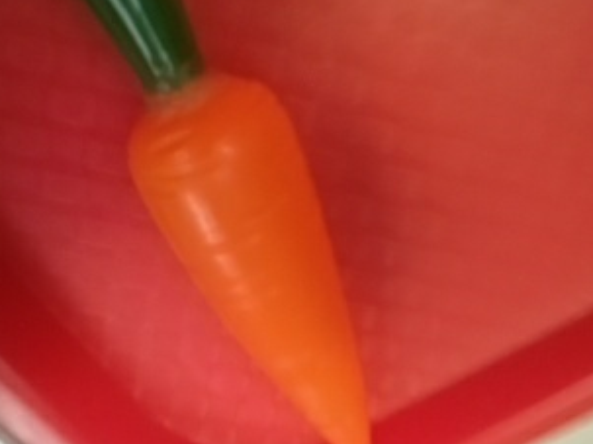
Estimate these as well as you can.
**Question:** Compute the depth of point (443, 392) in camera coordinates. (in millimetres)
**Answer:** 160 millimetres

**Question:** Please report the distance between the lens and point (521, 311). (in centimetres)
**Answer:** 15 centimetres

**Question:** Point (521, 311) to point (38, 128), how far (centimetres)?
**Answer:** 12 centimetres

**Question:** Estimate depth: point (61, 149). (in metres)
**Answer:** 0.14 metres

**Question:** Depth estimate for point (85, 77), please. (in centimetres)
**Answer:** 13 centimetres

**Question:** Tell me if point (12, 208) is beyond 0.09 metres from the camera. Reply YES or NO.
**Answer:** YES

